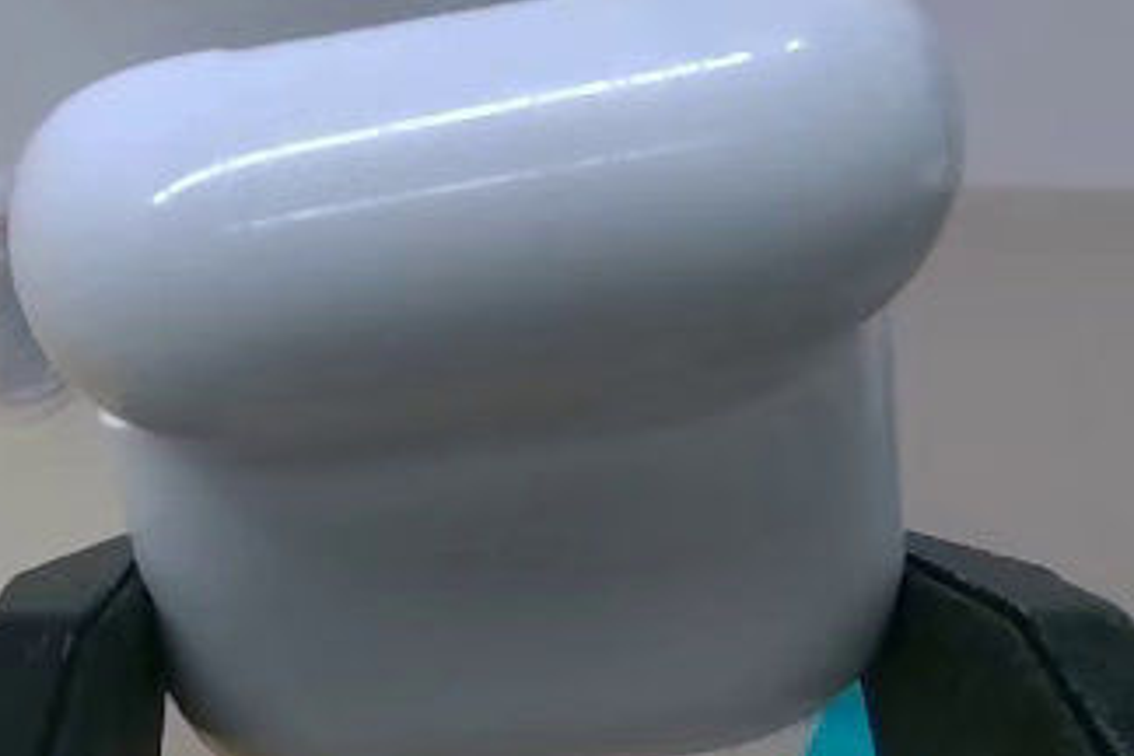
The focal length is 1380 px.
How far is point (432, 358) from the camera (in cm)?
7.1
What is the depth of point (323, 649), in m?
0.09
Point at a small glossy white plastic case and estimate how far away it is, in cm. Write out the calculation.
Pixel: (491, 379)
Endpoints: (119, 459), (882, 327)
Size in pixels = √((882 - 119)² + (459 - 327)²) = 774 px
Real size ≈ 4.4 cm
Distance = focal length × real size / size in pixels = 1380 × 4.4 / 774 = 7.8 cm
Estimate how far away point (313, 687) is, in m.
0.09
